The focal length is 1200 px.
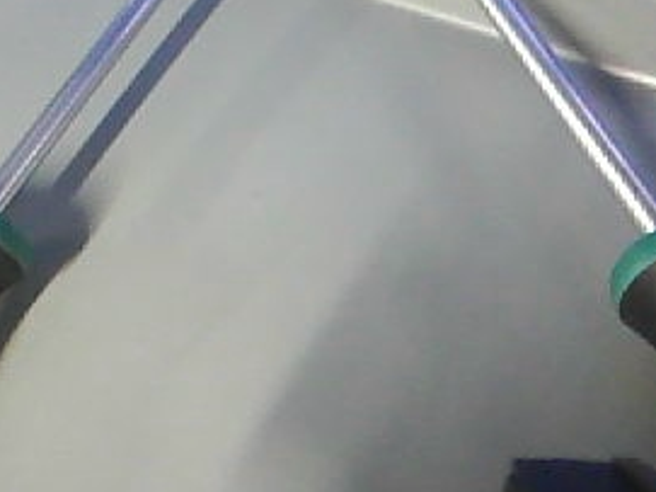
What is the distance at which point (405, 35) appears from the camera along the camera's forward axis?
0.250 m

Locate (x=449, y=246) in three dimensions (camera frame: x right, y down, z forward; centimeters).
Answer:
(2.2, 0.0, 22.7)

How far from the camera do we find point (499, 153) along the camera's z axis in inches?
9.22

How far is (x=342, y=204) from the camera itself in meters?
0.233

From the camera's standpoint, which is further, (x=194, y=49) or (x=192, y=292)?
(x=194, y=49)

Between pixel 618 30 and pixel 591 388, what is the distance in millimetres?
70

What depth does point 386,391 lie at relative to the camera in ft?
0.695

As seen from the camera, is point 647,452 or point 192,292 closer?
point 647,452

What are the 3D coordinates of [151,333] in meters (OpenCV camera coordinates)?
(-0.033, 0.016, 0.223)

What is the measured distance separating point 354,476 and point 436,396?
0.066ft

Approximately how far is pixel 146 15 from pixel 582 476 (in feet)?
0.536

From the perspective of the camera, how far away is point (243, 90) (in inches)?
9.75

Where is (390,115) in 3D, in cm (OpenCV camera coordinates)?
(1.2, -2.6, 24.1)

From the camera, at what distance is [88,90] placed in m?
0.231

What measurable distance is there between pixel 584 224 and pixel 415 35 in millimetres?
55

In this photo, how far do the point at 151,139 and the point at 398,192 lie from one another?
0.173 ft

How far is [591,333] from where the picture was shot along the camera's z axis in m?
0.213

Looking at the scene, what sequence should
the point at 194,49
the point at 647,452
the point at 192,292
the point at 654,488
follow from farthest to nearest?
the point at 194,49 → the point at 192,292 → the point at 647,452 → the point at 654,488

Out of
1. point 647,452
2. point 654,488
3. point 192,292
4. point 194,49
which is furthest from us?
point 194,49

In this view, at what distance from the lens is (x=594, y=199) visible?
22.6 cm

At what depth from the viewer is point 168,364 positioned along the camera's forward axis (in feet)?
0.720

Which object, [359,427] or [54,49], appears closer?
[359,427]
